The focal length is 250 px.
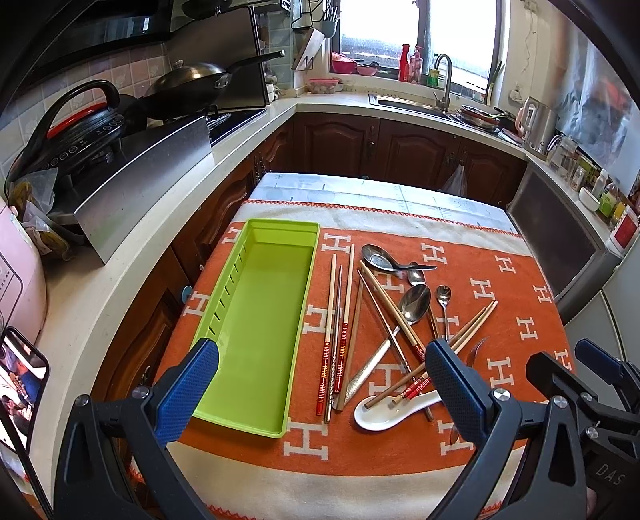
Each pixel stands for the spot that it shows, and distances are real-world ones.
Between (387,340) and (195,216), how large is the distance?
1.278 feet

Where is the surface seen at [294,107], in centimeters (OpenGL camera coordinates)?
(-9.7, 64.6, -82.7)

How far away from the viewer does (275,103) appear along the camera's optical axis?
863 millimetres

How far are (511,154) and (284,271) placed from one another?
1.185 meters

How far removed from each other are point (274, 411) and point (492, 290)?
1.281ft

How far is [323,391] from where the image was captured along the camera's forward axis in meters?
0.252

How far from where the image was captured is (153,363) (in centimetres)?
32.9

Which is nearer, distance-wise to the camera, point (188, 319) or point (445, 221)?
point (188, 319)

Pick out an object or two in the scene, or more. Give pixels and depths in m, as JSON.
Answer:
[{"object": "empty lime-green tray", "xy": [256, 320], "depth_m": 0.315}, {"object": "wok", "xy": [192, 80], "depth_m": 0.465}, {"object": "white ceramic spoon", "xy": [384, 412], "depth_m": 0.233}]

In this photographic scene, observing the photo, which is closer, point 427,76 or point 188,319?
point 188,319

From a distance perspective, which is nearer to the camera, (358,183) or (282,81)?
(358,183)

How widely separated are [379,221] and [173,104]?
0.666 metres

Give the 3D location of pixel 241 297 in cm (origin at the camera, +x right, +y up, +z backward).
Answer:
(-11.0, -4.1, -33.7)

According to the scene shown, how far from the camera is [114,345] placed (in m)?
0.241

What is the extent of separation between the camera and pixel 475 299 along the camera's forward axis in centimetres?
34.1

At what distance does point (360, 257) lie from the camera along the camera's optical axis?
394 mm

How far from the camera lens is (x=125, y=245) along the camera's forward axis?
0.908ft

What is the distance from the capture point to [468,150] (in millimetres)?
861
